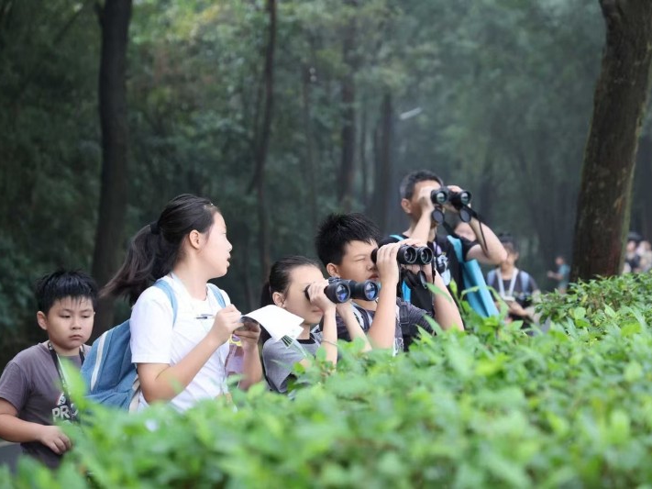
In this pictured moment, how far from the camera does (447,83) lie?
1667 inches

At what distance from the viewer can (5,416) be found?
5425 millimetres

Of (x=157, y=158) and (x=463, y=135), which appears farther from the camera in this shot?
(x=463, y=135)

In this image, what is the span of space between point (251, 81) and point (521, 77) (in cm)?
1115

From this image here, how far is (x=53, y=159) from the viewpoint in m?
20.2

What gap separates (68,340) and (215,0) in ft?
90.9

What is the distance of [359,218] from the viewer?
6031mm

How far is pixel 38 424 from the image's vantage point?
5436 mm

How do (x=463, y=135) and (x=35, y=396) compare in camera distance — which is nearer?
(x=35, y=396)

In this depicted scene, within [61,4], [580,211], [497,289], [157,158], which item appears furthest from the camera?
[157,158]

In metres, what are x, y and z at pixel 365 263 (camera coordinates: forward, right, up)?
(5.82, 0.19, -0.09)

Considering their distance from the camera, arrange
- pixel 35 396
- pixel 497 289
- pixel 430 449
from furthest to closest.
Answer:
pixel 497 289 > pixel 35 396 > pixel 430 449

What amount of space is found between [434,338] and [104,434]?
140 cm

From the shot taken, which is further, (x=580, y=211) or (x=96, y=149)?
(x=96, y=149)

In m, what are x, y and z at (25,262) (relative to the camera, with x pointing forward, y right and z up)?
(15.73, -3.83, -0.23)

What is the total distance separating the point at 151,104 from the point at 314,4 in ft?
22.4

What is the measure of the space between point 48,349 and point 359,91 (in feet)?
109

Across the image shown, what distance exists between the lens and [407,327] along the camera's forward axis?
6023mm

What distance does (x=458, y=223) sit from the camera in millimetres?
9865

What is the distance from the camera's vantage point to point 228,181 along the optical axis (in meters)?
31.7

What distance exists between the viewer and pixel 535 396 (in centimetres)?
285

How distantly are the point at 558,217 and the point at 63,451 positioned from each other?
39001 millimetres

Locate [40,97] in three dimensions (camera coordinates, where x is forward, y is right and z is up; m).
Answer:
(20.09, -4.63, 2.38)
